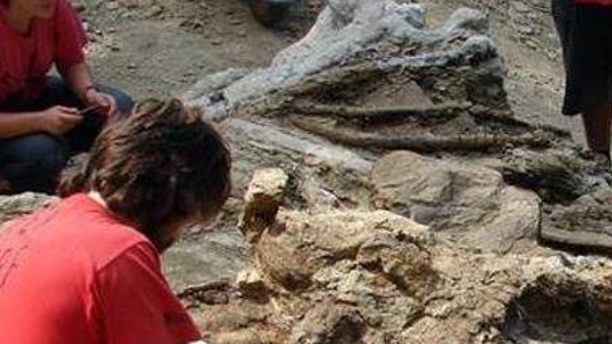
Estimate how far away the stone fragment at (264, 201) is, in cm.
374.2
